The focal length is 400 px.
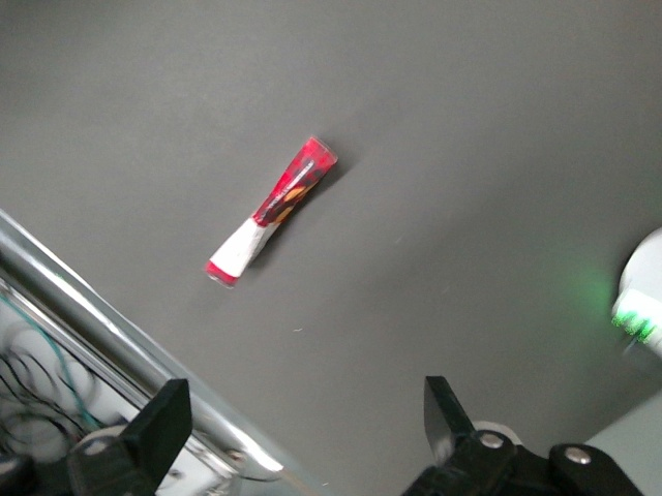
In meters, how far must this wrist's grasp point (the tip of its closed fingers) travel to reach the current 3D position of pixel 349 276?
0.459

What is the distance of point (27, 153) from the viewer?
21.54 inches

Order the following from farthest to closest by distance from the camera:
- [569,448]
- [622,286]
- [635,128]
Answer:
[622,286]
[635,128]
[569,448]

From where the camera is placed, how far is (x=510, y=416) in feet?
2.328

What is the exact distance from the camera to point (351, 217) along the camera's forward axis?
596 millimetres

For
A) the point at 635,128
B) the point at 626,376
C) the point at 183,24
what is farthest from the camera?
the point at 626,376

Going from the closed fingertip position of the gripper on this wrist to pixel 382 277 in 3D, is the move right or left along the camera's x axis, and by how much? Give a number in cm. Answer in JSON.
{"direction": "right", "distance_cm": 8.7}

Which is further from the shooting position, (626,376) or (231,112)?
(626,376)

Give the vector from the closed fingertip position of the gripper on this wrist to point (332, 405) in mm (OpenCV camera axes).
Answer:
(9, 208, 520)

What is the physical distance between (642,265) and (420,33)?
0.479 m

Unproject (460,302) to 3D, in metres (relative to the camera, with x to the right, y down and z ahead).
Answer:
(0.203, 0.078, 0.643)

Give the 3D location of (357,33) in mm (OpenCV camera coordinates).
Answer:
(31, -291, 528)

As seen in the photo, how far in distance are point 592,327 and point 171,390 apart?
0.727 m

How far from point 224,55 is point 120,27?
0.134 m

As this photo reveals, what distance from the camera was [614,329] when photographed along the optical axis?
0.672 metres

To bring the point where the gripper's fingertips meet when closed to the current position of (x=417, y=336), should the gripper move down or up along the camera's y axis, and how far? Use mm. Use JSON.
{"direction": "down", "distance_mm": 83}

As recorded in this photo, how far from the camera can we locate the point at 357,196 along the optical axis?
0.587m

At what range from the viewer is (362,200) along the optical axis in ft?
1.935

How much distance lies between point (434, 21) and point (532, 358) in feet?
1.798

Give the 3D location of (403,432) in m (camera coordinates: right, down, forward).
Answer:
(0.123, 0.317, 0.707)

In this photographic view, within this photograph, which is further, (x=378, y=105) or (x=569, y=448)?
(x=378, y=105)

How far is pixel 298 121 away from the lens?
1.819 feet

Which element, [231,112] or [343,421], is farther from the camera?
[343,421]

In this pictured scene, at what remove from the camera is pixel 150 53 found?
52.2 centimetres

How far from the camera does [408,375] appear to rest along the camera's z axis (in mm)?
675

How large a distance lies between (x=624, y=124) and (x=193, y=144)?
2.025ft

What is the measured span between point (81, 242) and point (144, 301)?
0.405 feet
